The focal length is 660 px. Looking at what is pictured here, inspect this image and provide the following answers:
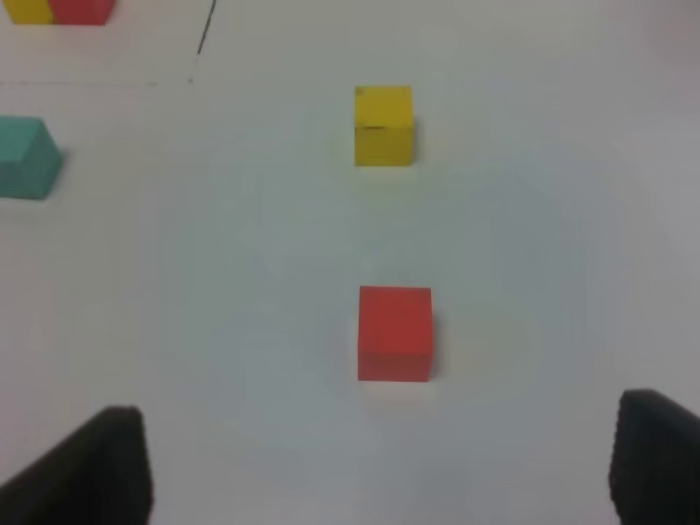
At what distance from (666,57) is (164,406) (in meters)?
0.474

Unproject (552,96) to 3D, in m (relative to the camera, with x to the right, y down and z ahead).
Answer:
(0.156, -0.130, 0.523)

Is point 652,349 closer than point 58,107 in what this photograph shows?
Yes

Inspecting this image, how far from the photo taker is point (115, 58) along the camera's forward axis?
1.802 feet

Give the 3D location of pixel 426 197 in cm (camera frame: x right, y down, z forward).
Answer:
(5.1, -4.6, 46.3)

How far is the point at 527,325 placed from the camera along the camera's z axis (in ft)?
1.322

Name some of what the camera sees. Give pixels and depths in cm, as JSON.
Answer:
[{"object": "yellow cube", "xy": [383, 125], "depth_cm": 44.9}, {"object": "red cube", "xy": [394, 334], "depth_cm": 35.7}]

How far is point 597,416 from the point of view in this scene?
36.9 centimetres

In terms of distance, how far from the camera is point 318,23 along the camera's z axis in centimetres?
57.8

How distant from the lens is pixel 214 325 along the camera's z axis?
15.85 inches

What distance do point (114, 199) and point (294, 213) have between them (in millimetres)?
125

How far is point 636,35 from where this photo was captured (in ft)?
1.864

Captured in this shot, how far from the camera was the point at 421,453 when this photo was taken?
35.7 cm

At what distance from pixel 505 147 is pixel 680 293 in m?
0.157

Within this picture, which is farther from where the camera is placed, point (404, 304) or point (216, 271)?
point (216, 271)

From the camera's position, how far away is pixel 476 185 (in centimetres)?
46.9

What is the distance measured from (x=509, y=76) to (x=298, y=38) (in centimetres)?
17.8

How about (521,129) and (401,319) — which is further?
(521,129)
